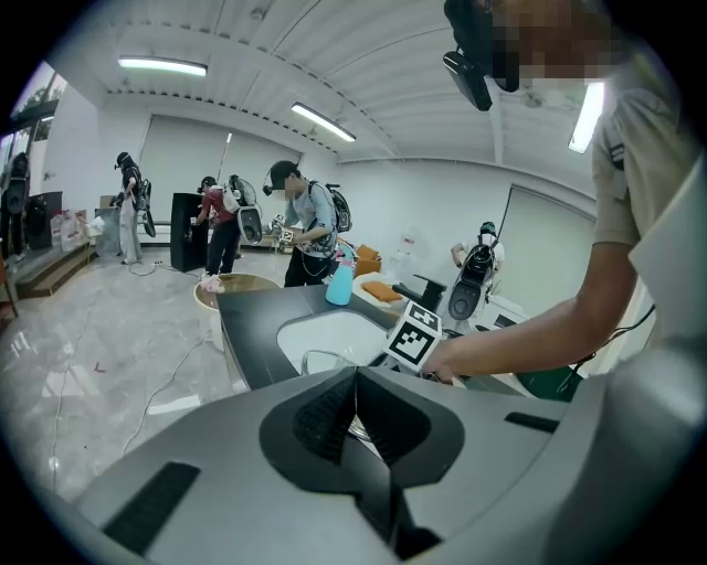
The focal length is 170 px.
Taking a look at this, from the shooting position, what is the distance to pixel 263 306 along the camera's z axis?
41.5 cm

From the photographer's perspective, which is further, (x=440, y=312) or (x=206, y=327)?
(x=440, y=312)

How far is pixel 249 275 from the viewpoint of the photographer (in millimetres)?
1224

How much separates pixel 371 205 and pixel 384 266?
1.384 m

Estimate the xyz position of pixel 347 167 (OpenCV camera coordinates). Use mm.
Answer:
(-180, -3022, 3768)

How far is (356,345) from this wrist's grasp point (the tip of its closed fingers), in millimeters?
325

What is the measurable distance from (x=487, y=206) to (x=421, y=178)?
129.3 cm

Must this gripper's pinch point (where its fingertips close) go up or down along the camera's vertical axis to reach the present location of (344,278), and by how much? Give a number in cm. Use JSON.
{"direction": "up", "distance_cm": 7.1}

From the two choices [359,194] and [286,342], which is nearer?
[286,342]

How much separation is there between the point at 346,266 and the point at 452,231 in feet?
8.802

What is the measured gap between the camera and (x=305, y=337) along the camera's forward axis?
386 millimetres

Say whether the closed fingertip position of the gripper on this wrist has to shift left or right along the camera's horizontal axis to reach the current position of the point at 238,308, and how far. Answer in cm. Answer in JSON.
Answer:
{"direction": "left", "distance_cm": 30.3}

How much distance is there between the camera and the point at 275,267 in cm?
295.5

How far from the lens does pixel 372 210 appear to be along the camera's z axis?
342.1 cm

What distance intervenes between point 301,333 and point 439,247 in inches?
111.96

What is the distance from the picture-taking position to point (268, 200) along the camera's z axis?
11.417 feet

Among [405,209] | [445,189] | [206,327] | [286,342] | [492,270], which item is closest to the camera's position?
[286,342]

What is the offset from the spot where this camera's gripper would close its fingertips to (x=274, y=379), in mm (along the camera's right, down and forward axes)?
(-141, 106, 130)

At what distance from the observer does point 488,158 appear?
177.0 cm

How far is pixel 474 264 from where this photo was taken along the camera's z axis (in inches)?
64.14

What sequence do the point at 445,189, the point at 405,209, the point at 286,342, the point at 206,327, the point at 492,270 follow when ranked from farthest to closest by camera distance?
the point at 405,209 > the point at 445,189 > the point at 492,270 > the point at 206,327 > the point at 286,342

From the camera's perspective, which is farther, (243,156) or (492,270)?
(243,156)

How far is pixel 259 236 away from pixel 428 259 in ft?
8.601

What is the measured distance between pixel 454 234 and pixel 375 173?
2.198 meters

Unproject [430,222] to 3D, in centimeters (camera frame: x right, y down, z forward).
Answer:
(134.0, -109.3, 269.1)

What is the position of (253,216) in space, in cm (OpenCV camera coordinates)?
(-115.1, -76.9, 165.3)

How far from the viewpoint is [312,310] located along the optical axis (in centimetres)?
47.5
